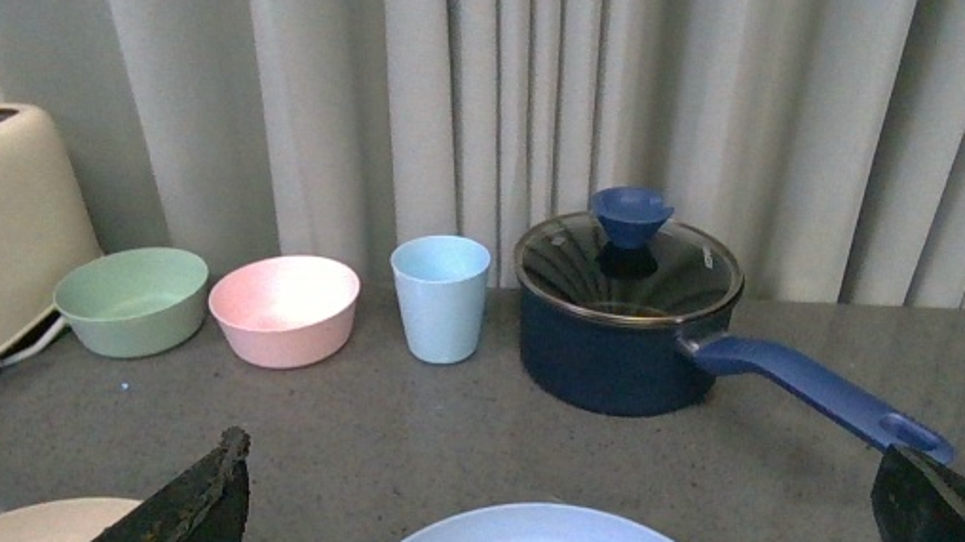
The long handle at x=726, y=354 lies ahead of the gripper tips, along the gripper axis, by 31.3 centimetres.
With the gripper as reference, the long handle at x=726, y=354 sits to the right.
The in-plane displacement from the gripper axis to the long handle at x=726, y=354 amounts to 13.6 centimetres to the right and 19.7 centimetres down.
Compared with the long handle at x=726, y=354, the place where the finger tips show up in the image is lower.
